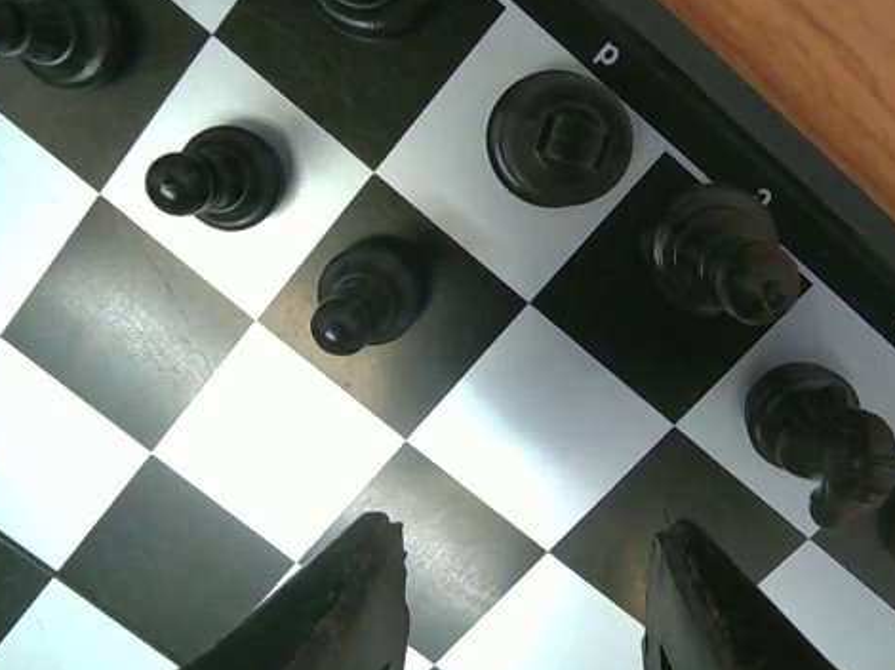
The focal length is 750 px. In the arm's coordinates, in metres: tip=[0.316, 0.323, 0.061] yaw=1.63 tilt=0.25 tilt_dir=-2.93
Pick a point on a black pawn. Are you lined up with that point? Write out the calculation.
Black pawn: pixel (225, 181)
Where the gripper would land: (540, 460)
Gap right in the picture: about -0.043 m
Gap up in the picture: about 0.047 m
Picture right, in the arm's axes = (cos(yaw), sin(yaw)) = (cos(1.63), sin(1.63)) = (-0.059, 0.998)
Picture up, in the arm's axes = (-sin(yaw), cos(yaw)) = (-0.998, -0.059)
Move = gap right * picture right + gap up * picture up = -0.043 * (-0.059, 0.998) + 0.047 * (-0.998, -0.059) = (-0.044, -0.046) m
Target = tip + move = (0.316, 0.323) + (-0.044, -0.046) = (0.272, 0.277) m
Length of the move = sqrt((-0.044)^2 + (-0.046)^2) = 0.064 m
Lined up (within 0.02 m)? 0.064 >= 0.02, so no
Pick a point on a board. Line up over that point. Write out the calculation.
Board: pixel (139, 436)
Where the gripper would land: (540, 460)
Gap right in the picture: about -0.068 m
Gap up in the picture: about 0.003 m
Picture right, in the arm's axes = (cos(yaw), sin(yaw)) = (cos(1.63), sin(1.63)) = (-0.059, 0.998)
Picture up, in the arm's axes = (-sin(yaw), cos(yaw)) = (-0.998, -0.059)
Move = gap right * picture right + gap up * picture up = -0.068 * (-0.059, 0.998) + 0.003 * (-0.998, -0.059) = (0.001, -0.068) m
Target = tip + move = (0.316, 0.323) + (0.001, -0.068) = (0.317, 0.255) m
Length of the move = sqrt(0.001^2 + (-0.068)^2) = 0.068 m
Lined up before the move (within 0.02 m)? 0.068 >= 0.02, so no
